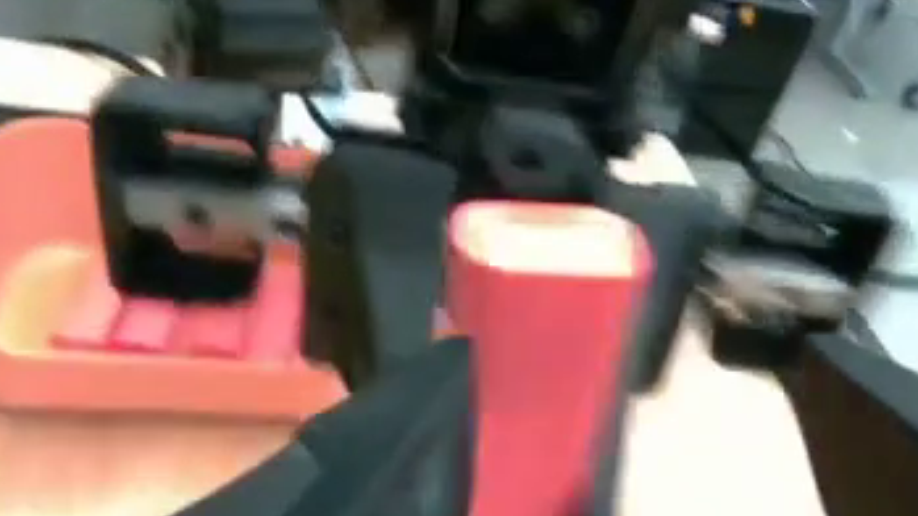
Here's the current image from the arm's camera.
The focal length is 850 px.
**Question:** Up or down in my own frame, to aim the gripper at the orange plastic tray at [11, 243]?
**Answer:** Down.

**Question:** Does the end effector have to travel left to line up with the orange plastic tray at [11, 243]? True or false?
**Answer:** True.

